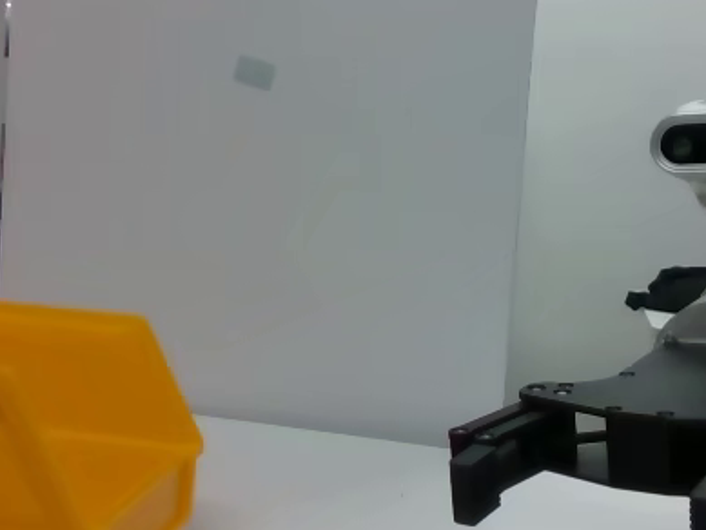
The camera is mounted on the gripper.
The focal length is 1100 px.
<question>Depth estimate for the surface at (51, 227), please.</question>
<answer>87.6cm.</answer>
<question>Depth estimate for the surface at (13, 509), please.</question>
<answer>42.7cm.</answer>
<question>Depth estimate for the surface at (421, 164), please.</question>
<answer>82.3cm.</answer>
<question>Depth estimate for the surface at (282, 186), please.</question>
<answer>84.2cm.</answer>
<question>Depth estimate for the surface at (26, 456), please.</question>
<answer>41.9cm.</answer>
